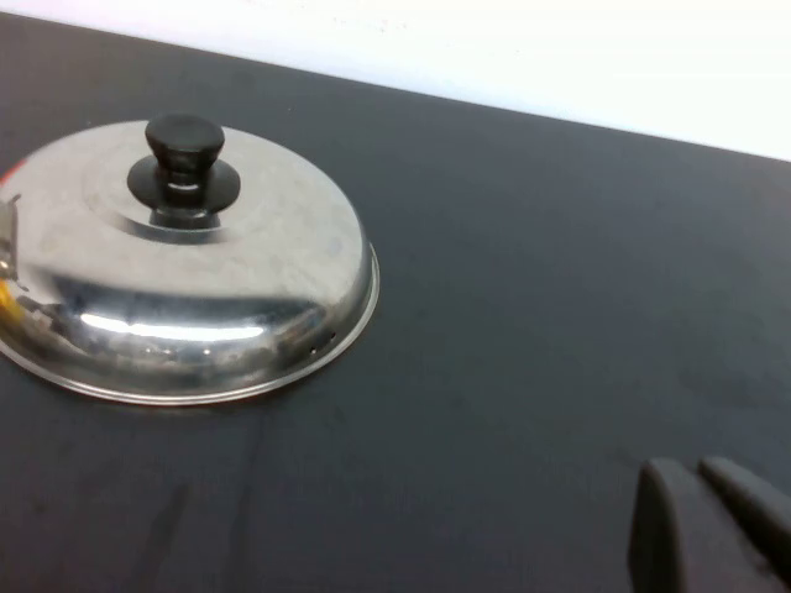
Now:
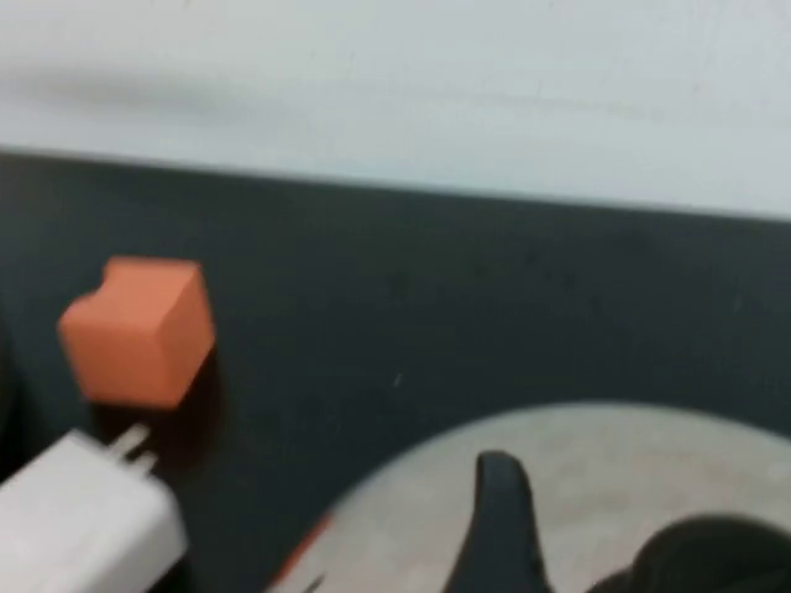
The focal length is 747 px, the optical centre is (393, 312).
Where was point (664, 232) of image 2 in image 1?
[258, 67]
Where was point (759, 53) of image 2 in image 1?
out of view
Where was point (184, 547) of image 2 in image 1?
out of view
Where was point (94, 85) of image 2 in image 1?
out of view
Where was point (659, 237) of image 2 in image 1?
[255, 69]
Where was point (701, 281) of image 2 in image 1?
[269, 91]
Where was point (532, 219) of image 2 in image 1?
[181, 50]
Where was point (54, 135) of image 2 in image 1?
out of view
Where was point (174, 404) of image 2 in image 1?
out of view
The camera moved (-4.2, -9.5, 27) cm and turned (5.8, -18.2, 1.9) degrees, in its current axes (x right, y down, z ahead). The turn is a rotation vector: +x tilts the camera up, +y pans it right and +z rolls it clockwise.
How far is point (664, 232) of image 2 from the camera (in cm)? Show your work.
In image 1: (258, 67)
Lens distortion: small
Without the rotation = (258, 67) rotated by (-5.8, 18.2, -1.9) degrees = (491, 151)
Shift in x = 491 − 664 = -173 px
Pixels from centre = 491 − 393 = 98 px
Depth = (focal length × move right − pixels from centre × move ahead) / shift = (747 × (-4.2) − 98 × 27) / (-173) = (-3137.4 − 2646) / (-173) = -5783.4 / (-173) = 33.4 cm
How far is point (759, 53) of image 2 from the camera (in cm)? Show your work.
In image 1: out of view, so can't triangulate
Depth ≈ 31.7 cm
